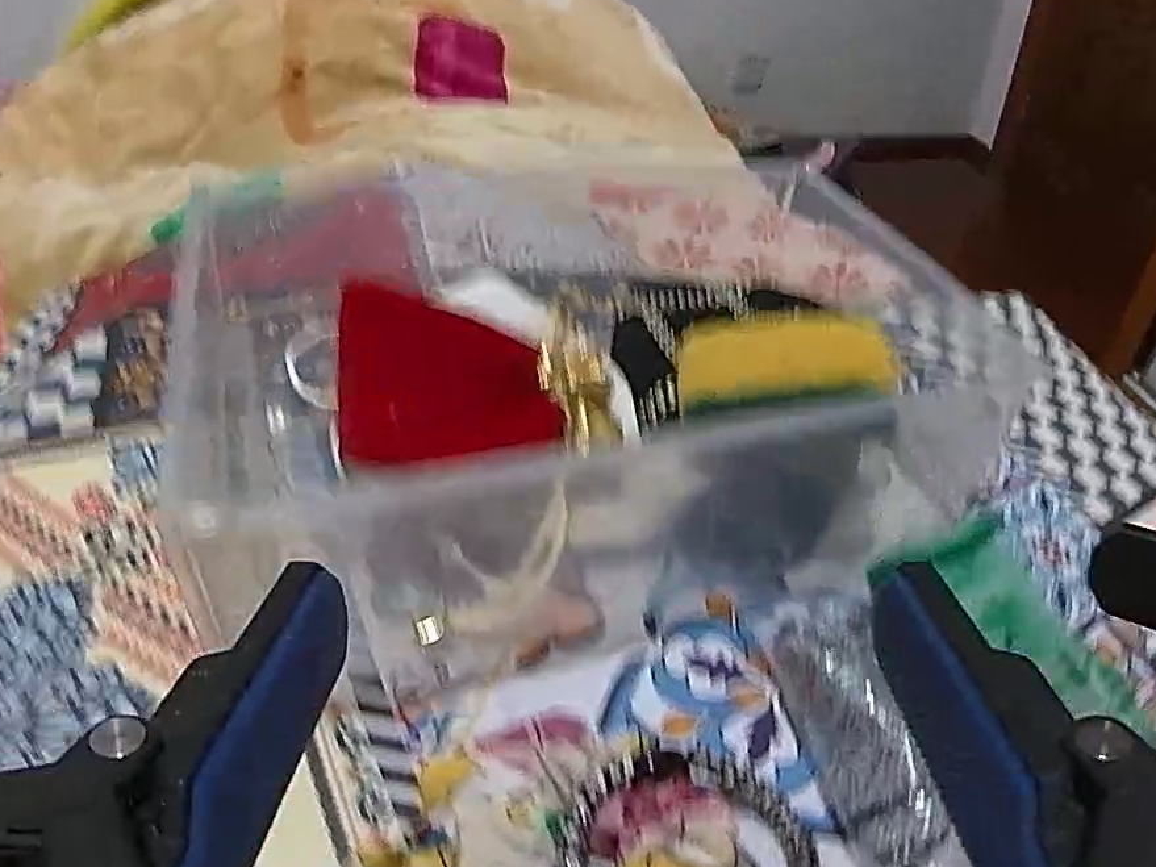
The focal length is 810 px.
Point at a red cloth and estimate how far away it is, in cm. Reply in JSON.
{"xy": [430, 386], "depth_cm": 22.2}
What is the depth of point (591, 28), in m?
0.75
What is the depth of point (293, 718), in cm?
8.3
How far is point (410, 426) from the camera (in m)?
0.21
